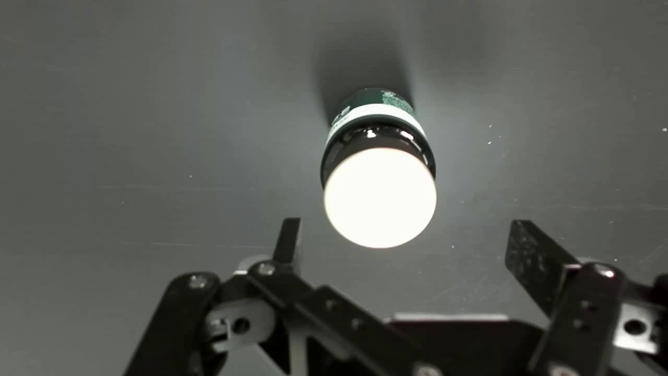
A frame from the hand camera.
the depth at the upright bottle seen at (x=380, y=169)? Approx. 183 millimetres.
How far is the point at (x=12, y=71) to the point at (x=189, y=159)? Approx. 142 millimetres.
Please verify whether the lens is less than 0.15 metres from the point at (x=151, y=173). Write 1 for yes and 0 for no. 0
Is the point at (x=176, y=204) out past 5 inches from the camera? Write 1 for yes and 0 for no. 1
